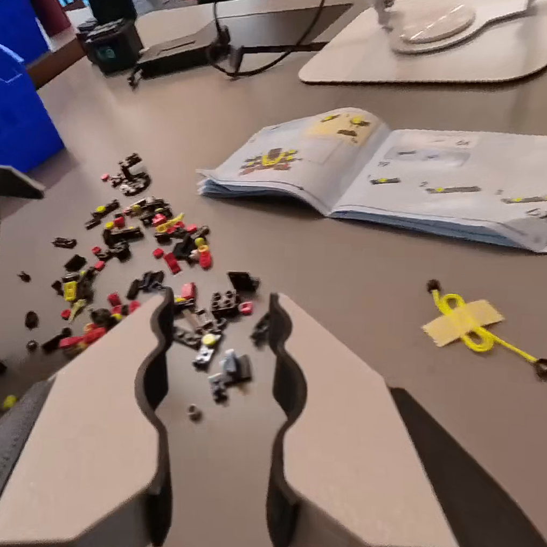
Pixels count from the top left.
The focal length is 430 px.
(1) Would you say the open instruction booklet located at (x=406, y=174) sits under 60 centimetres away from the camera?
Solution: yes
(2) Give me the range from the camera to the white stand located at (x=451, y=34). (Unit: cm) A rough figure will do.
Solution: 44 centimetres
(3) Distance from camera to the surface at (x=283, y=111) minus distance to the surface at (x=366, y=446): what is it (cm)? A rough figure will do.
Solution: 38 centimetres
(4) How much further away from here is the surface at (x=331, y=23) than the surface at (x=515, y=479) (cm)? A rough figure will do.
Solution: 40 centimetres
(5) What's the depth of the surface at (x=404, y=54) in this frame (cm)? A rough figure will do.
Solution: 45 centimetres
(6) How much is the distance from the open instruction booklet located at (x=406, y=174) to the surface at (x=127, y=373) (cm)? A rough figure will do.
Solution: 27 centimetres
(7) camera to the surface at (x=89, y=22) longer than camera to the surface at (x=127, y=373)?
Solution: yes
(8) How far is it from the white stand located at (x=451, y=34) over to the surface at (x=89, y=22) (cm)? A rough figure will do.
Solution: 60 centimetres
